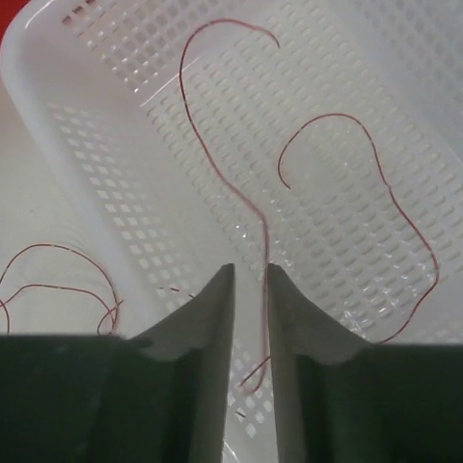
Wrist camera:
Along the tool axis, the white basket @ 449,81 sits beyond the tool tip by 0.178 m.
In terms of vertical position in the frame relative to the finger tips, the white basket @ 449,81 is further up.
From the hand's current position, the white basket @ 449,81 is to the right.
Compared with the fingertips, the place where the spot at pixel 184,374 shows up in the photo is lower.
